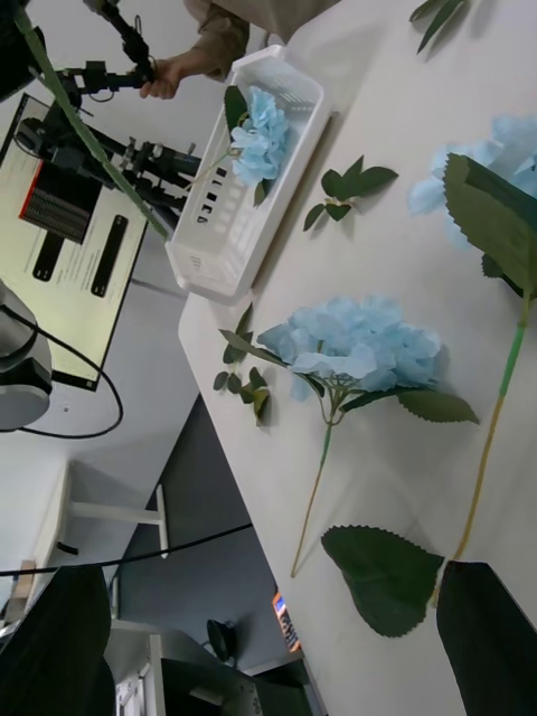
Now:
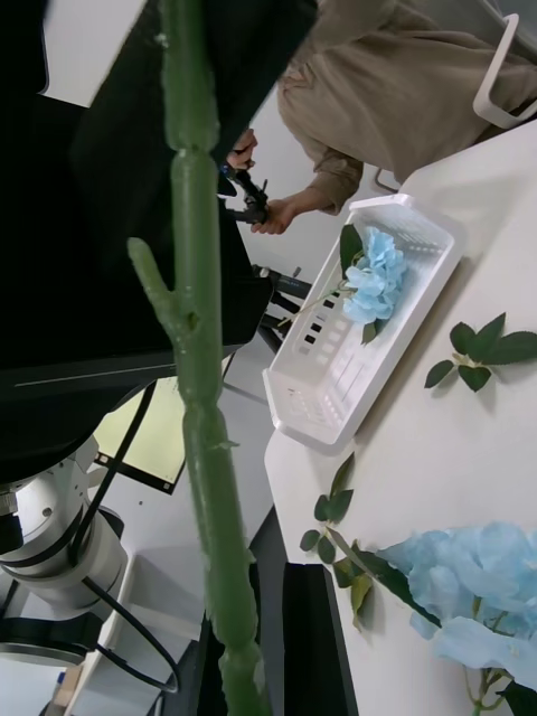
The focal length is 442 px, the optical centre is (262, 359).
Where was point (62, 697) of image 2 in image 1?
[20, 591]
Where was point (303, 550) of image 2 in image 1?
[216, 390]
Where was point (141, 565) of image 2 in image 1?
[77, 470]
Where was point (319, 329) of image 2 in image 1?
[214, 198]
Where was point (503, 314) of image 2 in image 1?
[362, 157]
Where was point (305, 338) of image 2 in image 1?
[202, 208]
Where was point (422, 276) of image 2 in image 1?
[301, 133]
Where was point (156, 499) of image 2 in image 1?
[81, 404]
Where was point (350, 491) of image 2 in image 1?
[250, 333]
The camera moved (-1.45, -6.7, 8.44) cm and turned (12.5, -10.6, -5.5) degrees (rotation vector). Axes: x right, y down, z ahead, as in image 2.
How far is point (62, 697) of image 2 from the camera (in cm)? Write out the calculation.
Match in image 1: (20, 591)
Lens distortion: too large to triangulate
Estimated depth ~ 299.8 cm
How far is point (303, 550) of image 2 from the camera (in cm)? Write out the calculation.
Match in image 1: (216, 390)
Lens distortion: small
Corrected for the turn = (216, 390) rotated by (-12.5, 10.6, 5.5) degrees = (290, 489)
Shift in y = 489 - 550 = -61 px
Pixels from centre = 489 - 359 = 130 px
Depth = (focal length * move down - pixels from centre * move ahead) / shift = (442 * (-6.7) - 130 * 8.44) / (-61) = (-2961.4 - 1097.2) / (-61) = -4058.6 / (-61) = 66.5 cm
